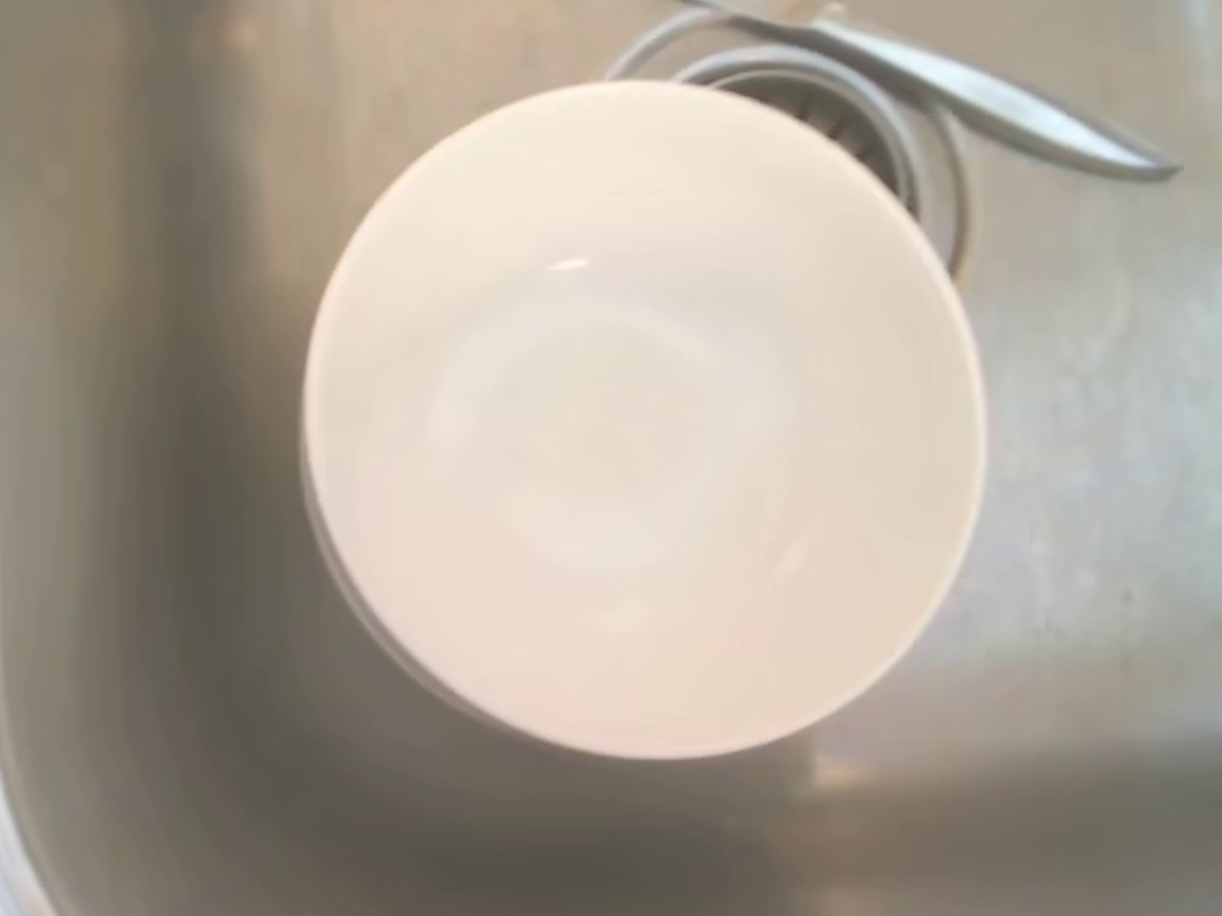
### narrower than 7 centimetres, the bowl? Yes or no?
No

### Let me know the depth of the bowl.
About 35.1 centimetres

